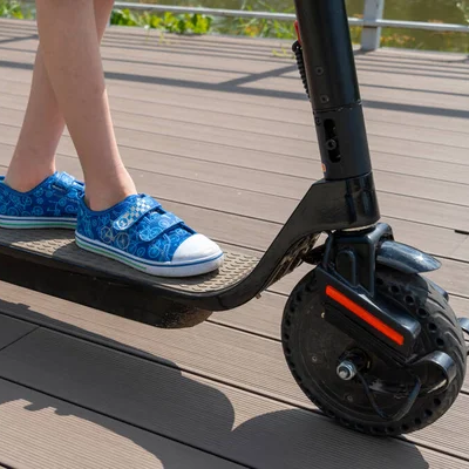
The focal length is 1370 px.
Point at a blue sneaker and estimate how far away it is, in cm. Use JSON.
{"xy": [147, 238], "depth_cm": 167.7}
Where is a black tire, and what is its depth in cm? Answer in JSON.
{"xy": [328, 346], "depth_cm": 156.1}
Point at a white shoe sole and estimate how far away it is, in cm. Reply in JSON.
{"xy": [153, 265], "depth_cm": 166.9}
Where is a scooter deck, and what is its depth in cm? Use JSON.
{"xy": [54, 258], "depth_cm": 172.8}
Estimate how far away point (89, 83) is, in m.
1.688
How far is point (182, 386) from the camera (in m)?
1.675
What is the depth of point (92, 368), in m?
1.710
